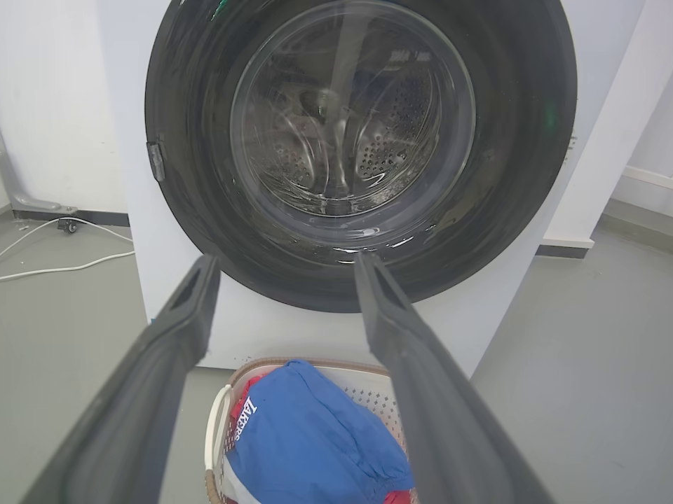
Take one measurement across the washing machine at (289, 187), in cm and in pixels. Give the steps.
True size ≈ 59.4 cm
Edge pixels: (126, 187), (564, 187)
Size in pixels = 564 − 126 = 438 px
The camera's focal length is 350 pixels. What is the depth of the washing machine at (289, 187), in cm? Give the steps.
Depth = focal length × true size / size in pixels = 350 × 59.4 / 438 = 47.5 cm
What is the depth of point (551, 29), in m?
0.32
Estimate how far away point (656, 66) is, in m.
0.87
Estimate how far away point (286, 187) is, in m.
0.51
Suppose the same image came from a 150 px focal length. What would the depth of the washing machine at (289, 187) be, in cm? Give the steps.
Depth = focal length × true size / size in pixels = 150 × 59.4 / 438 = 20.3 cm
